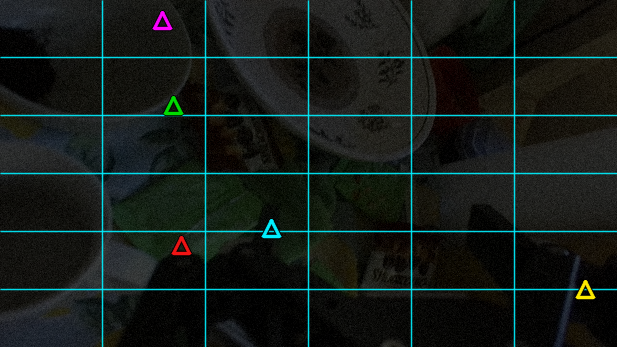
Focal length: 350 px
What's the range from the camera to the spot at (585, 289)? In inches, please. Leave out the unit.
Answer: 4.4
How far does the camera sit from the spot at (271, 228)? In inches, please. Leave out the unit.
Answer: 5.2
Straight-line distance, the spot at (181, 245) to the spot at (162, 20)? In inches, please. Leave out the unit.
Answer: 7.5
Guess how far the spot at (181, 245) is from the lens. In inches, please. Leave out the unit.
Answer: 10.8
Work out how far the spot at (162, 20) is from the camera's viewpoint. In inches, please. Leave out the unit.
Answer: 11.8
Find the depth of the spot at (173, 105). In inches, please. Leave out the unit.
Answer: 13.0
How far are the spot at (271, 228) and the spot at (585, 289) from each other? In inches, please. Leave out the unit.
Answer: 4.1
